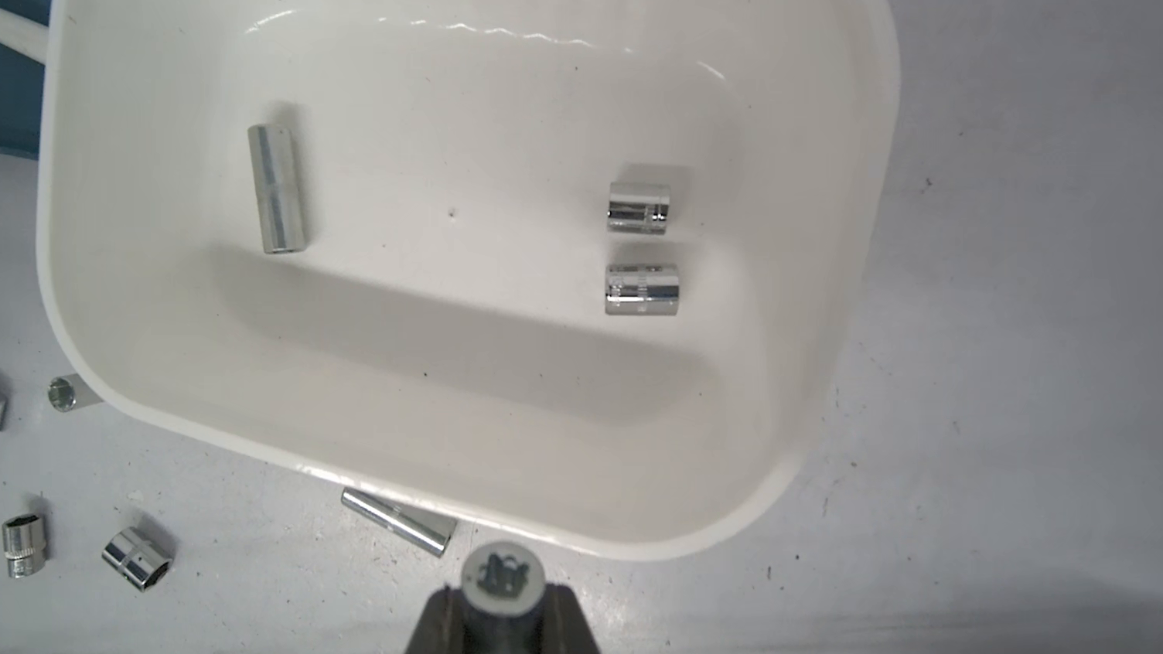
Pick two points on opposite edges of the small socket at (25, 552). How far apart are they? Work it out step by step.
Real size ≈ 2.8 cm
Opposite edges: (22, 515), (28, 575)
Size in the image = √((28 - 22)² + (575 - 515)²) = 60 px
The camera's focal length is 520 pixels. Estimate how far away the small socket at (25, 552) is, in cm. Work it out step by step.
Distance = focal length × real size / size in the image = 520 × 2.8 / 60 = 24.3 cm
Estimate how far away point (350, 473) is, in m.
0.158
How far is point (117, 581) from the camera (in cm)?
25.9
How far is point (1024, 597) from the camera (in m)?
0.183
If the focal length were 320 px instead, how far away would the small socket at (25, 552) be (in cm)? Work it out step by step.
Distance = focal length × real size / size in the image = 320 × 2.8 / 60 = 14.9 cm
